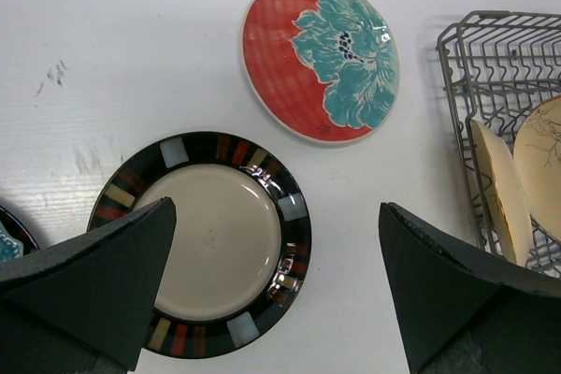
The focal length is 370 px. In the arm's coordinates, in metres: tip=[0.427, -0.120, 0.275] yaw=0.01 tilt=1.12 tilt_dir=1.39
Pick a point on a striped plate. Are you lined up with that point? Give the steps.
Striped plate: at (208, 236)
Spot straight below the gripper: (196, 224)
Error right in the picture ≈ 0.013 m
Error up in the picture ≈ -0.012 m
Picture right, in the arm's axes = (cos(yaw), sin(yaw)) = (cos(0.01), sin(0.01)) = (1.000, 0.010)
Picture up, in the arm's axes = (-sin(yaw), cos(yaw)) = (-0.010, 1.000)
Move = error right × picture right + error up × picture up = 0.013 × (1.000, 0.010) + (-0.012) × (-0.010, 1.000) = (0.013, -0.012) m
Target = tip + move = (0.427, -0.120) + (0.013, -0.012) = (0.440, -0.132) m
Length of the move = √(0.013² + (-0.012)²) = 0.018 m
Lined up (within 0.02 m)? 0.018 < 0.02, so yes
